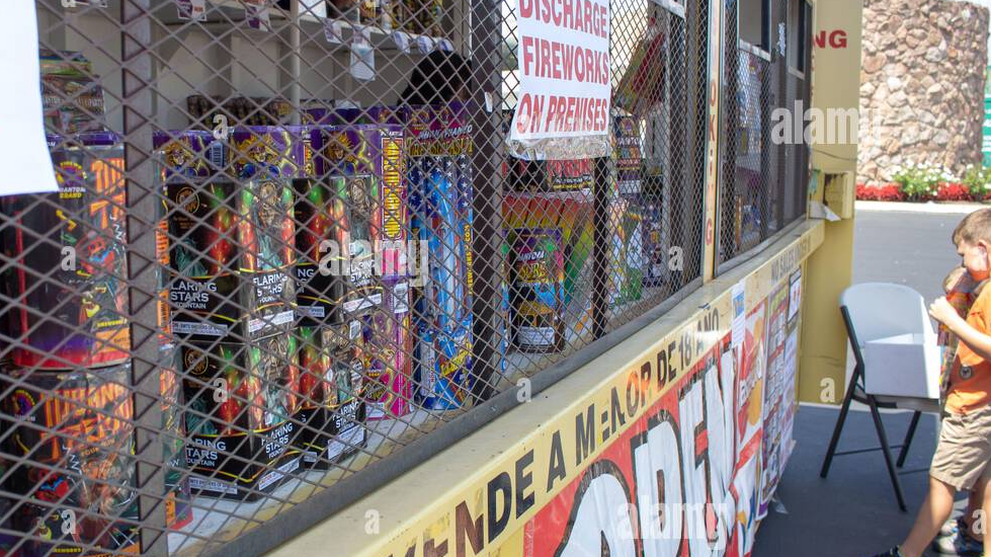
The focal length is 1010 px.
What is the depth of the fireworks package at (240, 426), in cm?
171.5
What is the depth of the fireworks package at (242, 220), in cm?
172.0
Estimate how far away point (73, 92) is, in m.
1.355
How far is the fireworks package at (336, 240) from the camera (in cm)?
195.5
